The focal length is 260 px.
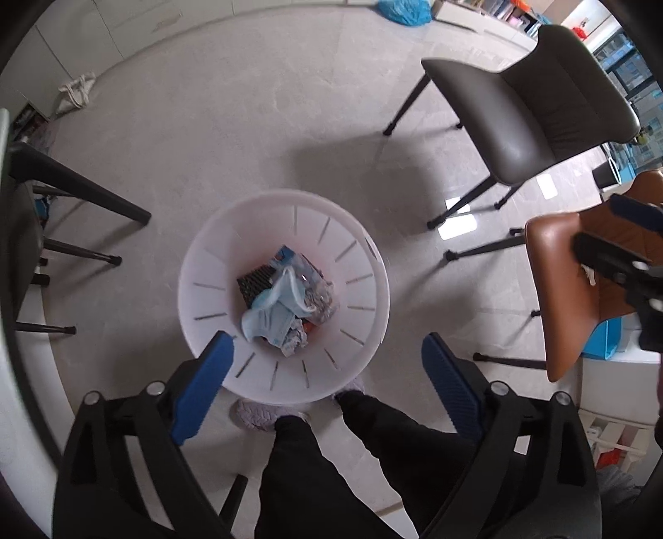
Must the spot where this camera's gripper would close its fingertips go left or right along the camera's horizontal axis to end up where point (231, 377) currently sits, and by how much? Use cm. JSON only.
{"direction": "left", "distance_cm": 11.8}

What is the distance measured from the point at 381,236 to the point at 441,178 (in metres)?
0.384

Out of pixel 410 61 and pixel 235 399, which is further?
pixel 410 61

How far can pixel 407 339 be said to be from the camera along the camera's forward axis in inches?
31.75

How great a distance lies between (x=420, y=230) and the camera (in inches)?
33.93

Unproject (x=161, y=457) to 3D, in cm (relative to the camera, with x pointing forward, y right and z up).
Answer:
(4.3, -4.4, -4.9)

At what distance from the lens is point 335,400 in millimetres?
737

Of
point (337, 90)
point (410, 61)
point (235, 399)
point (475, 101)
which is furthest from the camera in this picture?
point (410, 61)

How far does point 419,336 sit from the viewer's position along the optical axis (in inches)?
32.04

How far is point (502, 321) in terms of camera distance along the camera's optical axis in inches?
34.19

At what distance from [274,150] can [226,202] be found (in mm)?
257

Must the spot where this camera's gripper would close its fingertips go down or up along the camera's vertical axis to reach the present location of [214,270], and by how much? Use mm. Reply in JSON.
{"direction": "up", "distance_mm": 34}

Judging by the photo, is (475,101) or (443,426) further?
(443,426)

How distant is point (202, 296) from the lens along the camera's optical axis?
312 millimetres

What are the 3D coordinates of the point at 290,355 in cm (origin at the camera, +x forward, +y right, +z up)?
(40.1, -6.0, -14.1)

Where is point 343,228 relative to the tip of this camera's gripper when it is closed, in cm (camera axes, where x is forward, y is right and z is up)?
(16.0, 1.9, 8.4)

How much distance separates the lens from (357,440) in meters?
0.740

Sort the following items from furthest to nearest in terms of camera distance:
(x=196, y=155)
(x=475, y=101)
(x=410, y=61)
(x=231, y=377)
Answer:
1. (x=410, y=61)
2. (x=196, y=155)
3. (x=475, y=101)
4. (x=231, y=377)

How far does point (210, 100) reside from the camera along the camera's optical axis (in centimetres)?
83.5

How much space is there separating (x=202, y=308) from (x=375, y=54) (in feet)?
4.798

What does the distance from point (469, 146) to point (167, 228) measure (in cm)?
131.7

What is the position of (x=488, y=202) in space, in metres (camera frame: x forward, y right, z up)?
(0.933, 0.713, 0.298)

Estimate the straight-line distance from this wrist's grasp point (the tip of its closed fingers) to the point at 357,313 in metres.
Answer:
0.224

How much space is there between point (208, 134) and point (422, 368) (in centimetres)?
117.9

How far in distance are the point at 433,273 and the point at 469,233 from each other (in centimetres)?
24.8

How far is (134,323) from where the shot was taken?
0.698 m
